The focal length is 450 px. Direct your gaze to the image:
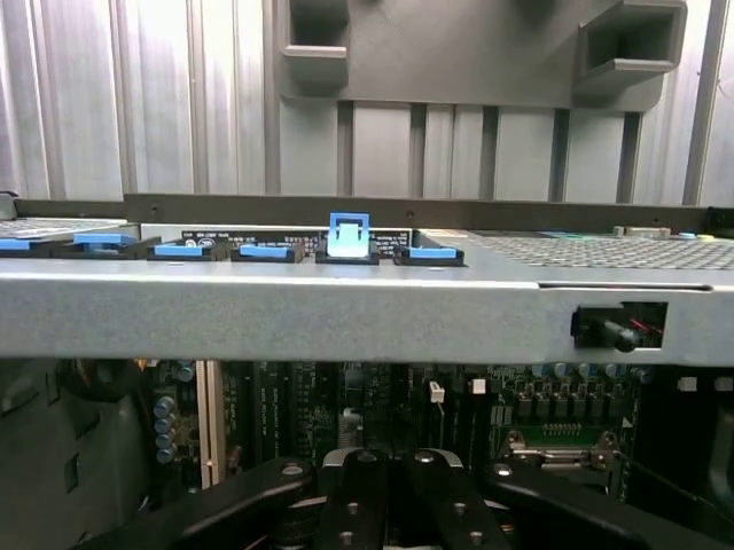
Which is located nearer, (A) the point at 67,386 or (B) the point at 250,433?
(A) the point at 67,386

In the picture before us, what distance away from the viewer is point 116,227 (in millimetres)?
220

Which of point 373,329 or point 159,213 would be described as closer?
point 373,329

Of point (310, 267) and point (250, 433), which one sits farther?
point (250, 433)

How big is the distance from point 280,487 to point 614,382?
0.227 metres

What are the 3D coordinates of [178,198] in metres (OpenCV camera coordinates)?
(-0.099, -0.043, 0.238)

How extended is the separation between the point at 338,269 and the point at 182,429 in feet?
0.657

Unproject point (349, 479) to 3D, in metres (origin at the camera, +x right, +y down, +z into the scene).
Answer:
(-0.004, 0.043, 0.097)

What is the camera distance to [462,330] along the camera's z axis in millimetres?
89

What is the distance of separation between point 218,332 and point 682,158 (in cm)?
27.9

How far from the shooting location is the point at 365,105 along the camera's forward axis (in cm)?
24.3

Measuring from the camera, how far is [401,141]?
0.247 meters

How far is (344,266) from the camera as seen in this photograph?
0.105 m

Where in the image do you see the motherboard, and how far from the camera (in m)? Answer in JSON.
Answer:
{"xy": [379, 400], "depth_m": 0.251}

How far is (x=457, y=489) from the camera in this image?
9.2cm

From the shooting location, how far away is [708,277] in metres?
0.099

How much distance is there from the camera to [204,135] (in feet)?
0.799

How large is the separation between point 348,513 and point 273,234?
0.577ft
